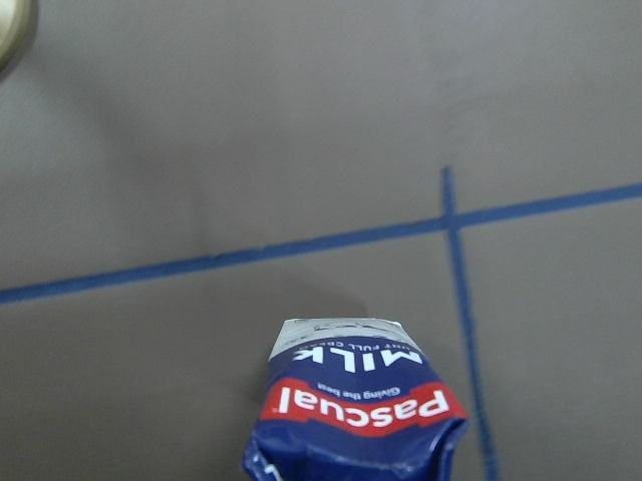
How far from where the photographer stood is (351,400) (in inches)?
7.50

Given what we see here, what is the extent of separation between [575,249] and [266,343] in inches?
8.87

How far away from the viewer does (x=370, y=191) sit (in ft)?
1.070

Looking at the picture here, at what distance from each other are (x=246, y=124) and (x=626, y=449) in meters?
0.349

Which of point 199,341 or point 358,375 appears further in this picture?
point 199,341

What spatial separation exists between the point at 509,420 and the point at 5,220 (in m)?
0.376

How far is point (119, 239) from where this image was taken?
32.4 cm

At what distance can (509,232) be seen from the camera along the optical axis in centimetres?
32.6

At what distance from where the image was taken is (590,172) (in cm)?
32.8

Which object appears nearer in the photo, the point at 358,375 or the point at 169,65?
the point at 358,375

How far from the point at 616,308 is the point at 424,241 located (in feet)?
0.467

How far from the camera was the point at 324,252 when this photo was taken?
0.325m

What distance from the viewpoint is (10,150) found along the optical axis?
1.066 feet

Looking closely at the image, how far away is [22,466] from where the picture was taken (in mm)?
319

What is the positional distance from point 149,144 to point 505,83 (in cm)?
25.3

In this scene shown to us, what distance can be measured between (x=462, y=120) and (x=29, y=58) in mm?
308

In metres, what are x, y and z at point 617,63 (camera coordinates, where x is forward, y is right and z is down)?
(0.331, 0.211, -0.128)

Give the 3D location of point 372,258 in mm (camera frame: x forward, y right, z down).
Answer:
(325, 36, 10)

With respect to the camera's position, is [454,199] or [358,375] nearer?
[358,375]

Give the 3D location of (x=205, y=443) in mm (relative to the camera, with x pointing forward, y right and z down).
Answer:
(320, -80, 137)

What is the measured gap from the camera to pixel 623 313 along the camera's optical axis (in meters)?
0.326
